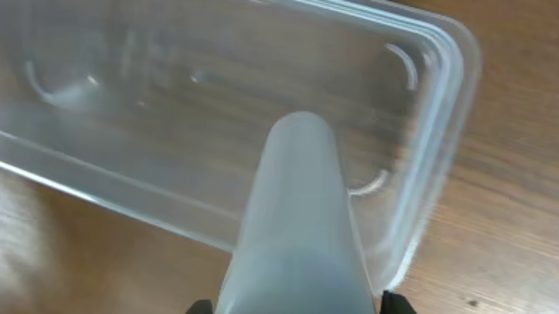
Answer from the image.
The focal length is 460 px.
How do the surface at 83,229 and the surface at 186,102 compare, which is closer to the camera?
Answer: The surface at 186,102 is nearer the lens.
Tell me the distance between the surface at 83,229 and the surface at 130,301.
Answer: Best guess: 7.3 centimetres.
quick q: the surface at 324,70 under 20 centimetres from the cam? True or false?
Answer: false
